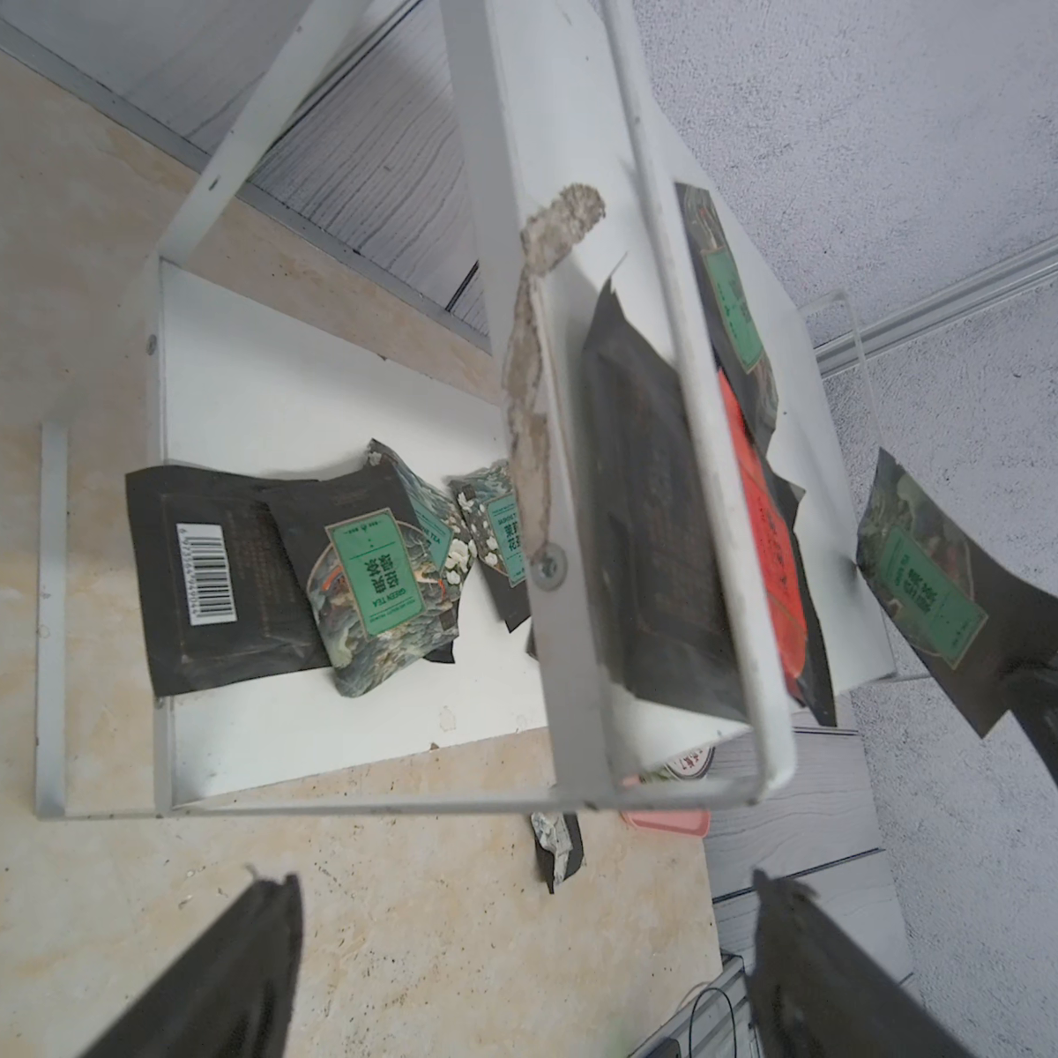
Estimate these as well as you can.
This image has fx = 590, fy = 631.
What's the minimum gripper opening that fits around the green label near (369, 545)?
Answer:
3.1 cm
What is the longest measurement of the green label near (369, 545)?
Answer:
4.9 cm
